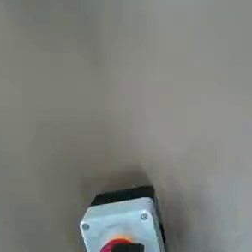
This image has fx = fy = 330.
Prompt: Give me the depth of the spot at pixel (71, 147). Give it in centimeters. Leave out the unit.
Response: 37.2

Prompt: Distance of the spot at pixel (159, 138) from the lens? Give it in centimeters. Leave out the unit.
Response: 35.7

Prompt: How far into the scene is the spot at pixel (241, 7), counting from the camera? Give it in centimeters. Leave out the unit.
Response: 32.1

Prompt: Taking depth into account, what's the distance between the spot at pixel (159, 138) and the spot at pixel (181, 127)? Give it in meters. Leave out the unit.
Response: 0.026

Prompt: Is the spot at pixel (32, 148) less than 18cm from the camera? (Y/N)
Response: N

